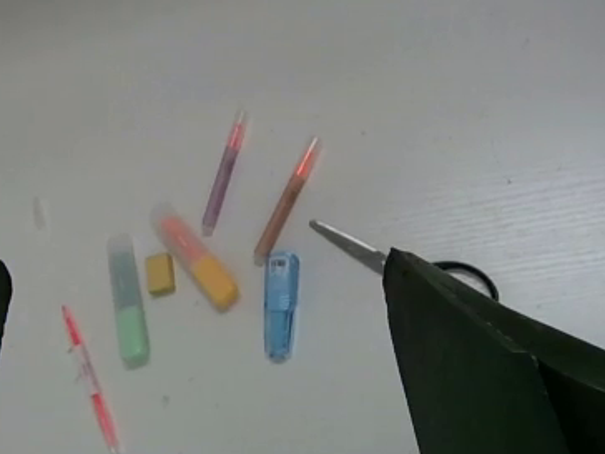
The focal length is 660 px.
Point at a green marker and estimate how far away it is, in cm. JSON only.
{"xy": [132, 325], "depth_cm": 56.7}
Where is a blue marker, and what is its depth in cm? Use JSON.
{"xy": [283, 263], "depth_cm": 53.2}
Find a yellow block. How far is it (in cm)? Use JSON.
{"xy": [157, 266], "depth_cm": 58.0}
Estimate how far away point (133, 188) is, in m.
0.635
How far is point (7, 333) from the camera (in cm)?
62.6
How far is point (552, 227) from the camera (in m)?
0.478
